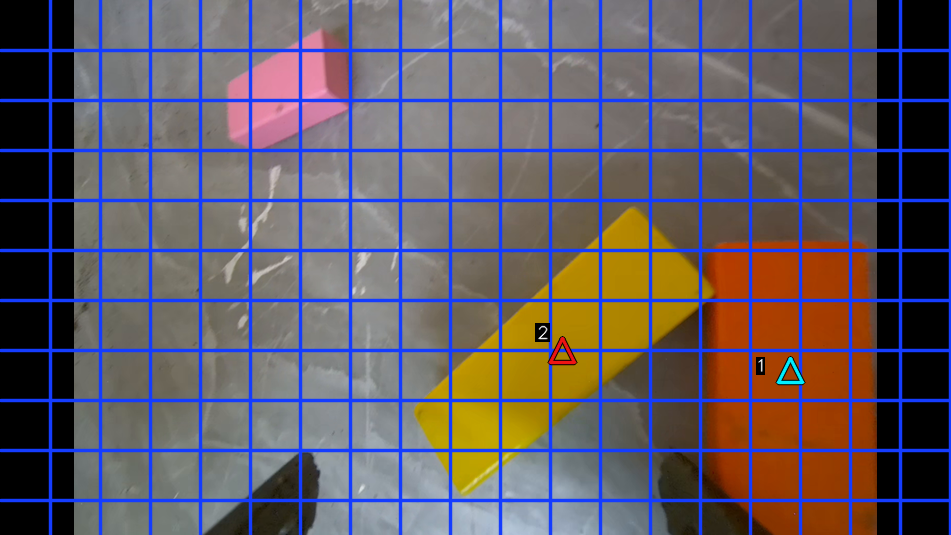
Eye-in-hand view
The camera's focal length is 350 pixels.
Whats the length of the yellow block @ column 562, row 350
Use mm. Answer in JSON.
{"estimate_mm": 84}
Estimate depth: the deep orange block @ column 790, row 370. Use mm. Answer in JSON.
{"estimate_mm": 80}
